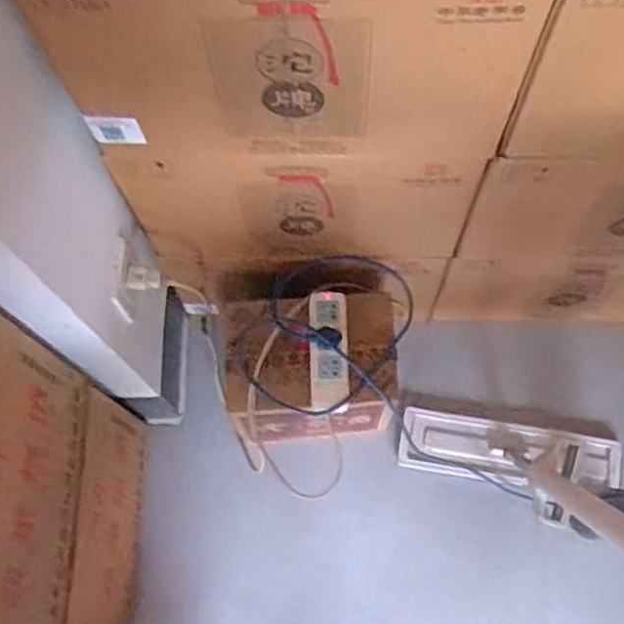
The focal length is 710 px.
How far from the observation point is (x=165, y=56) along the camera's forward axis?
0.654 meters

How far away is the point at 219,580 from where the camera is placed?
120.2 centimetres

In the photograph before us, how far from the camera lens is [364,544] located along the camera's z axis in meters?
1.183

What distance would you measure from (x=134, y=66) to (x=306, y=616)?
2.969 ft

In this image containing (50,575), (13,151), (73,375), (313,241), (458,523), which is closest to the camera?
(13,151)

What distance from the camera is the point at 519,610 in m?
1.155

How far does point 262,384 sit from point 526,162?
470 mm

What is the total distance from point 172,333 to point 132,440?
0.784 feet

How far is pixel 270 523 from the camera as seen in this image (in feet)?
3.927

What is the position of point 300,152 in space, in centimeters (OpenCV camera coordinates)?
(-1.3, -17.6, 79.6)

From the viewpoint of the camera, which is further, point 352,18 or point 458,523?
point 458,523

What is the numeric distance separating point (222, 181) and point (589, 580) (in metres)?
0.872

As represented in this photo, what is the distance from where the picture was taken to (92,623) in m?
0.931

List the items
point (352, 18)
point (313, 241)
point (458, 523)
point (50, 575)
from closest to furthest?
point (352, 18), point (50, 575), point (313, 241), point (458, 523)

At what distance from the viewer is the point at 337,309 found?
1.027 metres

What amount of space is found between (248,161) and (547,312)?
674 mm

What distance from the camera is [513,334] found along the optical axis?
1.258m

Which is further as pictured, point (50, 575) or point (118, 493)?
point (118, 493)

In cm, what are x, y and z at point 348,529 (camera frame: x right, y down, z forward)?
(6.2, 37.2, 118.5)

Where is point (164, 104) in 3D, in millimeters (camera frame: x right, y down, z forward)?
(-147, -206, 724)

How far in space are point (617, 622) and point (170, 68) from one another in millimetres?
1058

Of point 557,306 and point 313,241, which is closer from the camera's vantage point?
point 313,241

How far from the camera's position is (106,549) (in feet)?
3.275
